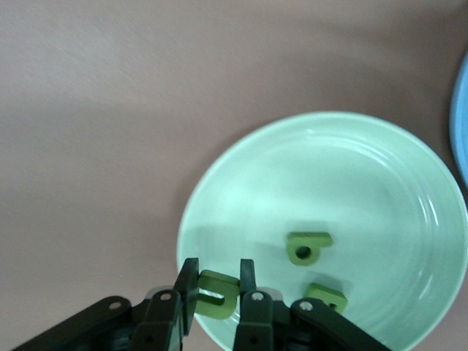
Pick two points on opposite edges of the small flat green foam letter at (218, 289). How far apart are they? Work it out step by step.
Actual span ≈ 2.3 cm
Edges: (211, 317), (222, 274)
Apparent span = √((222 − 211)² + (317 − 274)²) = 44 px
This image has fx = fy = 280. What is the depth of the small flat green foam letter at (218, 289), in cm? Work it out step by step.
Depth = focal length × actual span / apparent span = 280 × 2.3 / 44 = 14.6 cm
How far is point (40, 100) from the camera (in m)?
0.199
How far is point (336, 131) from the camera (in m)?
0.185
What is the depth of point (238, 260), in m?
0.217
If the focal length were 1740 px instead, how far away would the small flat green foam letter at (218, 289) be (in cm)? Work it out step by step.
Depth = focal length × actual span / apparent span = 1740 × 2.3 / 44 = 91.0 cm
